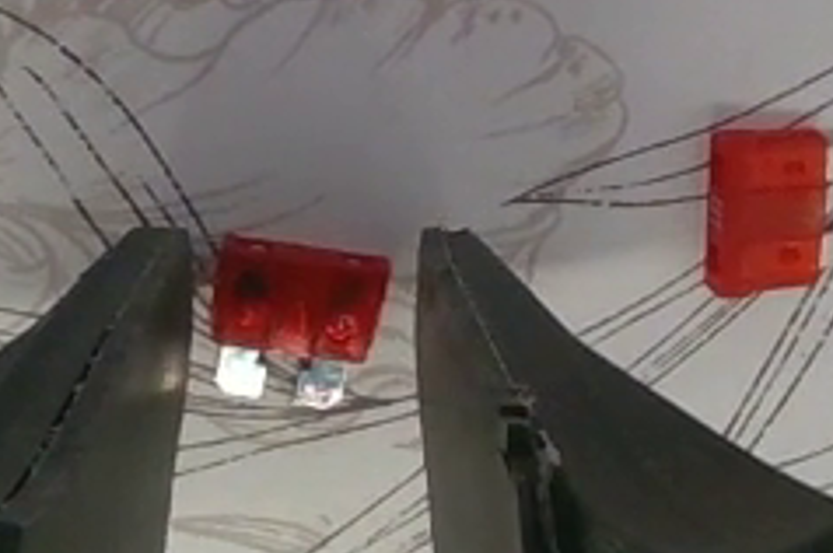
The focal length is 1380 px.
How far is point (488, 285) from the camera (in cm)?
12.2
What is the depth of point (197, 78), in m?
0.15
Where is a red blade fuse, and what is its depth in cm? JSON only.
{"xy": [775, 176], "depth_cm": 15.2}
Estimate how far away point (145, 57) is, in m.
0.15
